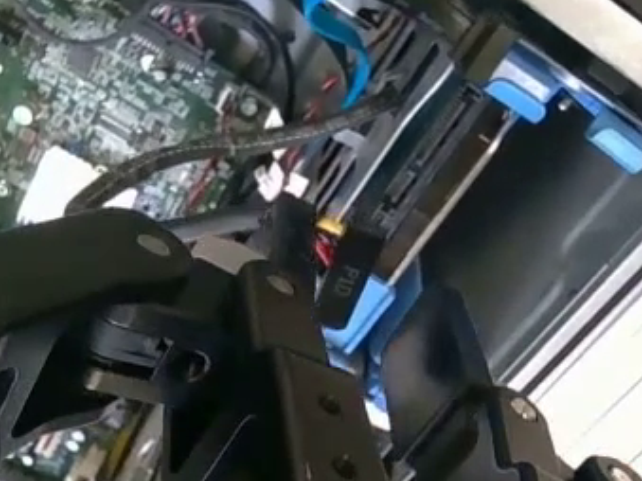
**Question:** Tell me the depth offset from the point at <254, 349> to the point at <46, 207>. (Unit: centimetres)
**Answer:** Approx. 26.0cm

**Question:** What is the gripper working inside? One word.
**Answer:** Computer

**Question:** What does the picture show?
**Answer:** A black robotic gripper holds a black connector labelled P1D inside an open computer case, near blue plastic parts, cables and a green circuit board.

